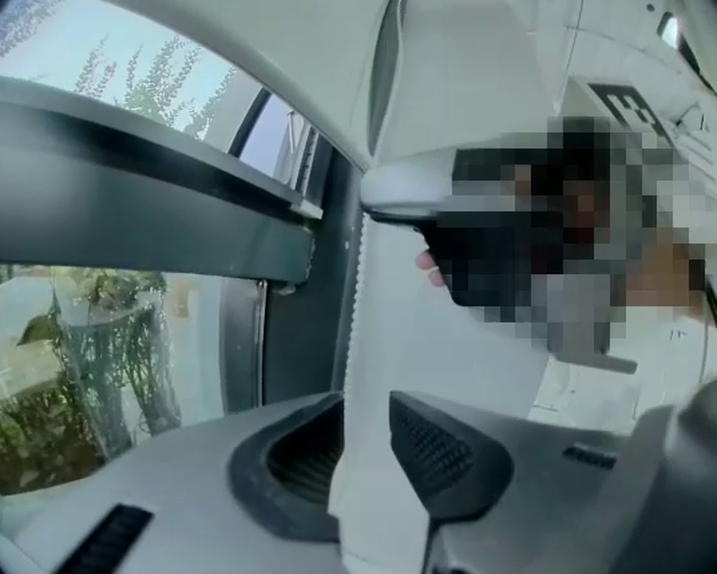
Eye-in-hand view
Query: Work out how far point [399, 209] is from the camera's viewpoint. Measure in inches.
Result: 4.0 in
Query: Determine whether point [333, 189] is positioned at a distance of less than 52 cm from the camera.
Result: yes
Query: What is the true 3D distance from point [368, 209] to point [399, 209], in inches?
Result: 0.7 in
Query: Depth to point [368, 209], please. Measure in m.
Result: 0.112 m
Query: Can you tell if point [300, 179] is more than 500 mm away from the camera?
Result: no
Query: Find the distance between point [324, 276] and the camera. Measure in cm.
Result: 23.7 cm
